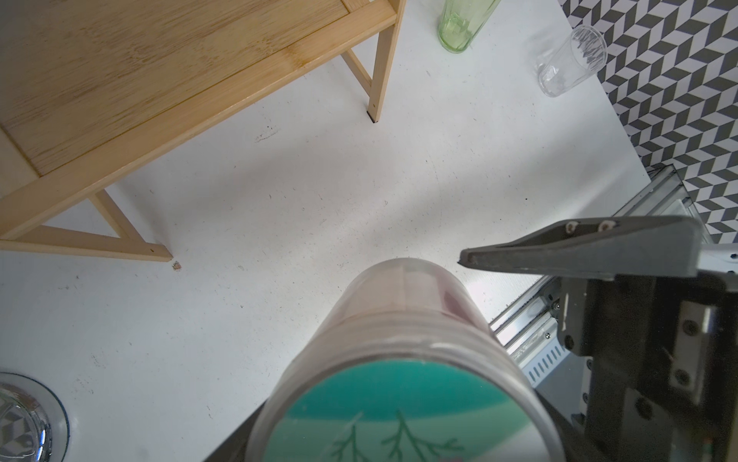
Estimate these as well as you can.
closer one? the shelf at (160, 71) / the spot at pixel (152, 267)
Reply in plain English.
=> Between the shelf at (160, 71) and the spot at pixel (152, 267), the one that comes first in depth is the shelf at (160, 71).
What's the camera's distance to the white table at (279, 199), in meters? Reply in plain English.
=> The white table at (279, 199) is at a depth of 0.363m.
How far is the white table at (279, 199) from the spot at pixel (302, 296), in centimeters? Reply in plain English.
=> A straight line from the white table at (279, 199) to the spot at pixel (302, 296) would be 13.1cm long.
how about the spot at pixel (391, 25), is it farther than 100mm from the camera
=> yes
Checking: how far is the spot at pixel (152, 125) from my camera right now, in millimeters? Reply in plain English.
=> Measured from the camera, the spot at pixel (152, 125) is 185mm away.
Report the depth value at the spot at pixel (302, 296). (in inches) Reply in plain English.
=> The range from the camera to the spot at pixel (302, 296) is 14.3in.
